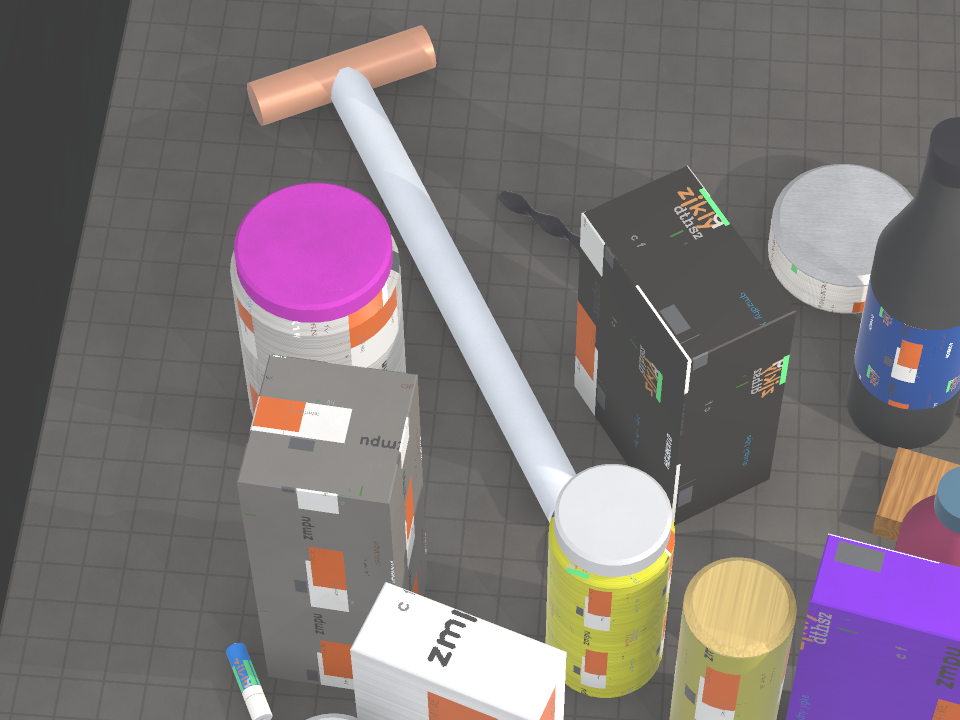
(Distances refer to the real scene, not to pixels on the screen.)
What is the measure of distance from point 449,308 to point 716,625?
309 mm

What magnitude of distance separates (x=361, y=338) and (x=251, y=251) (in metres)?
0.071

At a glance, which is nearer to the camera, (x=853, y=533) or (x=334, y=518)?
(x=334, y=518)

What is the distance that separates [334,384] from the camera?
1.235 meters

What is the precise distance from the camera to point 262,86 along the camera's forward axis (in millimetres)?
1553

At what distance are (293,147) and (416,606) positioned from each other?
0.451 meters

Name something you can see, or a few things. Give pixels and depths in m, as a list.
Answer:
- box (681, 342): 1.290 m
- can (733, 642): 1.230 m

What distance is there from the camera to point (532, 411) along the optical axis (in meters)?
1.430

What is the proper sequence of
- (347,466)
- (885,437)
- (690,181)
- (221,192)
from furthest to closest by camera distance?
(221,192), (885,437), (690,181), (347,466)

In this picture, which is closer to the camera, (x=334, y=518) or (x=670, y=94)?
(x=334, y=518)

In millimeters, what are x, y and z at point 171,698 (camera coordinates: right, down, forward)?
(-158, 174, 1364)

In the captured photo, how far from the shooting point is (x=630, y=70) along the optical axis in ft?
5.223

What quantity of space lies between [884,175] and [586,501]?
345mm

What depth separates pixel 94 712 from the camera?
1.360 meters

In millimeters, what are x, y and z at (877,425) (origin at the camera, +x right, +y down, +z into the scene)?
(214, 35, 1434)

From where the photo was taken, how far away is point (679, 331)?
1293mm

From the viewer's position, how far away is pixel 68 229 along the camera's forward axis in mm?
2284

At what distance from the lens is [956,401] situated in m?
1.428
